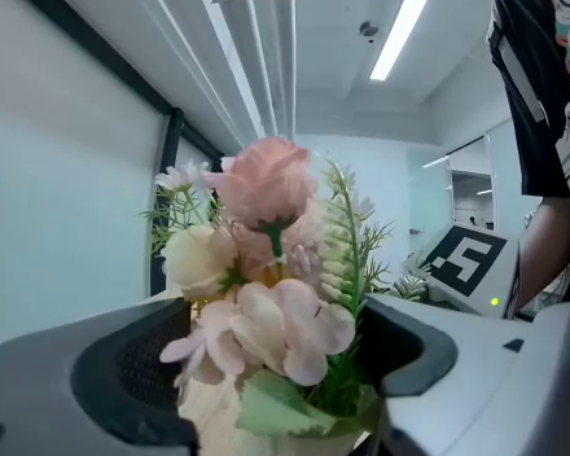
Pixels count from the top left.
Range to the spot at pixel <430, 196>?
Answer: approximately 2.94 m
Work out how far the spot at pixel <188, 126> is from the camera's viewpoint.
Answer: approximately 1.25 m
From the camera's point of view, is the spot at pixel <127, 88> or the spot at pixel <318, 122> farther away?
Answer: the spot at pixel <318, 122>
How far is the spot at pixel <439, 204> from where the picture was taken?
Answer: approximately 2.93 m
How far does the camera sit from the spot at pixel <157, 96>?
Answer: approximately 0.89 m
